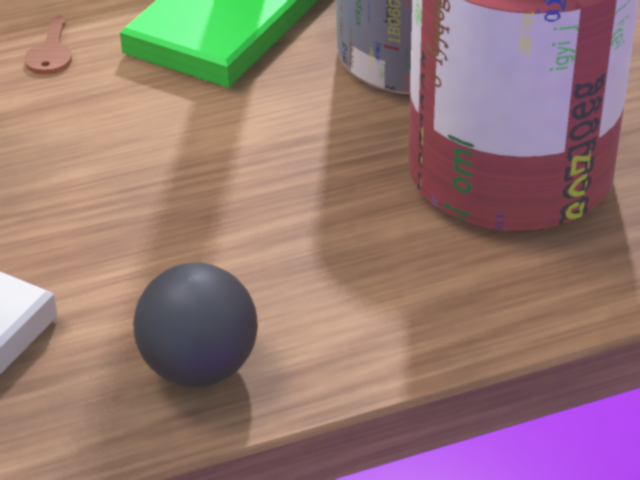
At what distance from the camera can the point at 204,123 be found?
0.649m

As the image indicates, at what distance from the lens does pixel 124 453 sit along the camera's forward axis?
1.681 ft

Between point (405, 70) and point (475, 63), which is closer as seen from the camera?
point (475, 63)

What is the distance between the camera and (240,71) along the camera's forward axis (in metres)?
0.669

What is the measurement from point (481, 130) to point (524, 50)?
3.9cm

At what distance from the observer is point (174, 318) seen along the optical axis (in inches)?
19.95

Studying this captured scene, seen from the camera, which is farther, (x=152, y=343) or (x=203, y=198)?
(x=203, y=198)

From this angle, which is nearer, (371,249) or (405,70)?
(371,249)

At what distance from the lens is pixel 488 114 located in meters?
0.552

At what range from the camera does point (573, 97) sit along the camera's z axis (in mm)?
547

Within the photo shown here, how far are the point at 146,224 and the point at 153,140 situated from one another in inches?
2.12

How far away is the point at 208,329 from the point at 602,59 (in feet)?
0.557

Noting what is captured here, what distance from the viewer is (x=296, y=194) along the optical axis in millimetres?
612

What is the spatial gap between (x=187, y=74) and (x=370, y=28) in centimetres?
8.8

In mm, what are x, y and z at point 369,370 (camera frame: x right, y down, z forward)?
(17, 46, 539)

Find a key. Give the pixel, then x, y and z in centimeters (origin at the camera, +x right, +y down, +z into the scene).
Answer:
(49, 52), at (-12.1, -8.4, 68.5)

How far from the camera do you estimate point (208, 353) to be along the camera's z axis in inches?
20.02

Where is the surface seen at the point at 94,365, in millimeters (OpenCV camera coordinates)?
(-80, 45, 543)
